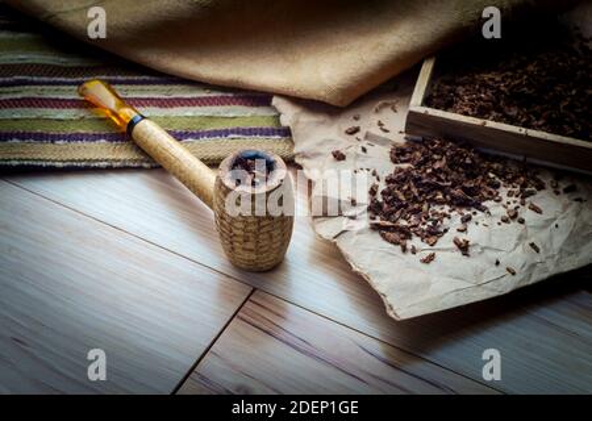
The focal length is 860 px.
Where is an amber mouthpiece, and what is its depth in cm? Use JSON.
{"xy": [108, 101], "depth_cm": 42.1}
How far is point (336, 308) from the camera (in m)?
0.37
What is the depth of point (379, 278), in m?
0.36
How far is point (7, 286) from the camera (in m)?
0.37
